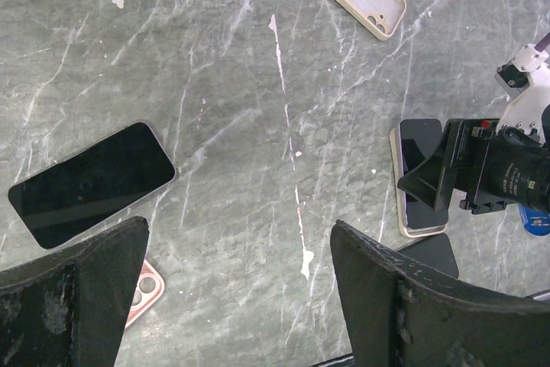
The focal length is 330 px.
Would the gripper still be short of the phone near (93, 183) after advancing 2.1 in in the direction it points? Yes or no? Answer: yes
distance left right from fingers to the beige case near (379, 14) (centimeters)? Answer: right: 18.1 cm
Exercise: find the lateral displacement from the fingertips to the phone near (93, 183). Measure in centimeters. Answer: left: 15.2 cm
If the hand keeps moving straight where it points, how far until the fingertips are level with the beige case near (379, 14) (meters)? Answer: 0.395 m
